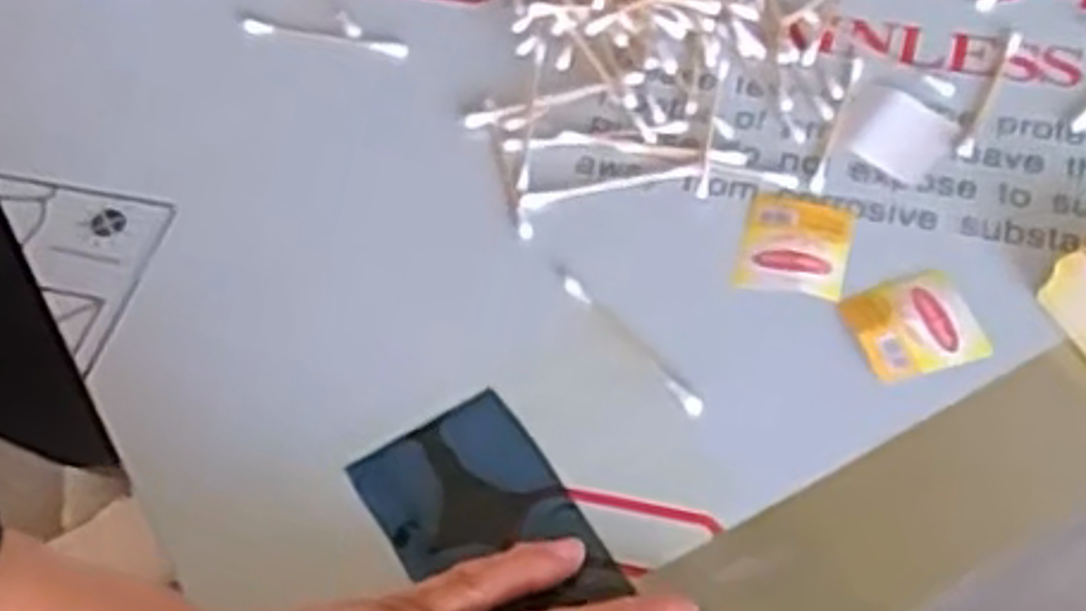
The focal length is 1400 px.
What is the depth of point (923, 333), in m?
0.495
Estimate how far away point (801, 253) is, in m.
0.520
